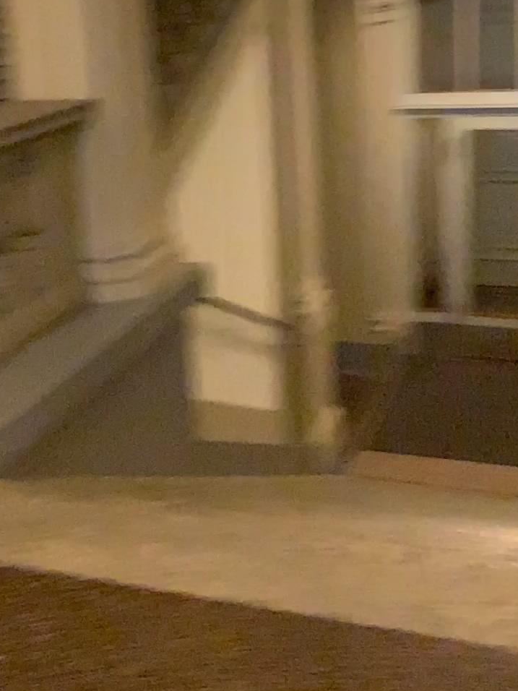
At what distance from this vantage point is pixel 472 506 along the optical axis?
3223 millimetres

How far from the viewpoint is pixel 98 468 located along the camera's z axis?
4.25 meters

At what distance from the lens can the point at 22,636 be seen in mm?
2596

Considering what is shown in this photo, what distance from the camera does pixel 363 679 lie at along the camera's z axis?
95.8 inches

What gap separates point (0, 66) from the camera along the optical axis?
4697 millimetres

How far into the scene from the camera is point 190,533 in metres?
3.02

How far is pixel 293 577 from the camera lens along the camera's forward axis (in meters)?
2.80

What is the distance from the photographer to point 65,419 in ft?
15.0
